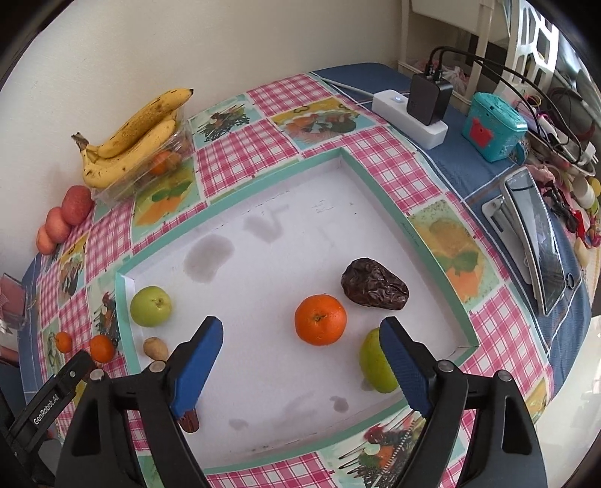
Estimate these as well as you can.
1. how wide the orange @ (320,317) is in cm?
3.7
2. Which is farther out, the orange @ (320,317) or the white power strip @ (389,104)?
white power strip
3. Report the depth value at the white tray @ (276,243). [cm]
21.8
